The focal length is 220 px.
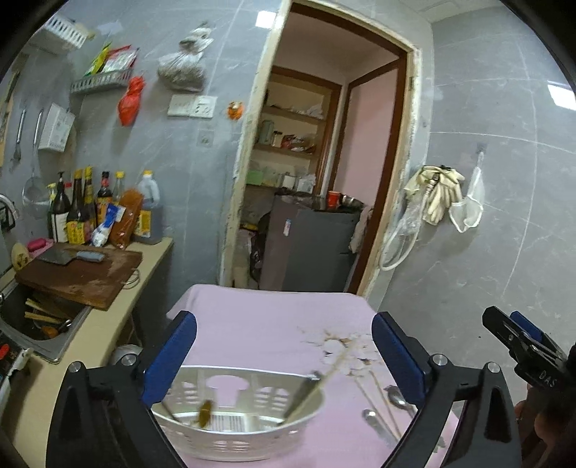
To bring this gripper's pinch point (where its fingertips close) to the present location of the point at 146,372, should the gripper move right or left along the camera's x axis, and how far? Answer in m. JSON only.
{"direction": "left", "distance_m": 0.048}

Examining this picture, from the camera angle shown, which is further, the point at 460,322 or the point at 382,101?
the point at 382,101

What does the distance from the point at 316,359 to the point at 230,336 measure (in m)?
0.170

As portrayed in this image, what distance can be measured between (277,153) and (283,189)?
39.3cm

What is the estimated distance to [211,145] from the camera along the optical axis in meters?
0.689

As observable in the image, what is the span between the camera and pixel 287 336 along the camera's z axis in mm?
436

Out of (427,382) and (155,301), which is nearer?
(427,382)

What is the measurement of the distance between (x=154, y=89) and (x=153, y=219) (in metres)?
0.494

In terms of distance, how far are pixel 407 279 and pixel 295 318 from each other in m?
0.739

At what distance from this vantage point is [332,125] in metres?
1.842

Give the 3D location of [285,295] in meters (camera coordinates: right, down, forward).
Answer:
(0.003, 0.115, 0.566)

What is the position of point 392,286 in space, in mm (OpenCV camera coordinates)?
(573, 186, 1061)

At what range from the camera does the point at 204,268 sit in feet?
2.808

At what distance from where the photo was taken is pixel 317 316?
51.9 cm

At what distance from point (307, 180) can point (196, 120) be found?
1.480 metres

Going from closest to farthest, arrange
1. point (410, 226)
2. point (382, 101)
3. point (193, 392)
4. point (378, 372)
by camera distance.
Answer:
point (193, 392)
point (378, 372)
point (410, 226)
point (382, 101)

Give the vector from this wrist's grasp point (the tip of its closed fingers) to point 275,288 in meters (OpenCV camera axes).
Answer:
(-0.062, 0.223, 1.380)

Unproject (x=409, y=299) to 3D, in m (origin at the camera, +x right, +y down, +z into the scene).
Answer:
(0.601, 0.234, 0.929)

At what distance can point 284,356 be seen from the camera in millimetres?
380

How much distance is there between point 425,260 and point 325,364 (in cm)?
76.4

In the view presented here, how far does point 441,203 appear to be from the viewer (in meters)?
0.738

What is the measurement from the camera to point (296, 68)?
1.575 metres

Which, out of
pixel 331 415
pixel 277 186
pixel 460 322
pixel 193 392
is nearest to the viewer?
pixel 193 392

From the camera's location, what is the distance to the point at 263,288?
174.5cm

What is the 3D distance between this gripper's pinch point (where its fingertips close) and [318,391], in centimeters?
12.5

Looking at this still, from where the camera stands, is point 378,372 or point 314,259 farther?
point 314,259

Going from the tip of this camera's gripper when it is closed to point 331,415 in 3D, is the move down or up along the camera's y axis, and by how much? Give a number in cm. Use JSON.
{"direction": "down", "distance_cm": 21.9}
